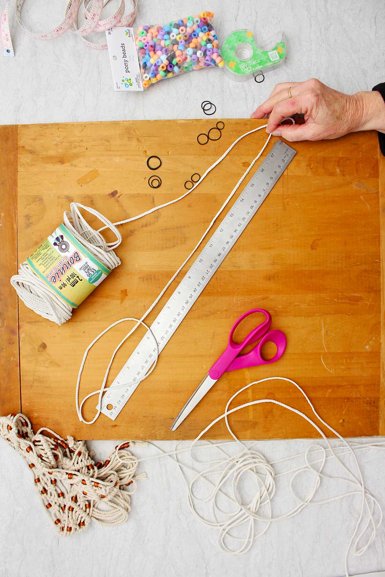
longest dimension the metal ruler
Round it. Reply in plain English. Best guess, 45 cm.
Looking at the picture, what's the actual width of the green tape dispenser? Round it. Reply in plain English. Somewhere near 8 cm.
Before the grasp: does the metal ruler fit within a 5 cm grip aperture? Yes
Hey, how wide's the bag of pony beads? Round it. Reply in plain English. Probably around 7 cm.
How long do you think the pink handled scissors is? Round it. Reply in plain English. Around 20 cm long.
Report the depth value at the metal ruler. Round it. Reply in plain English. Maybe 72 cm.
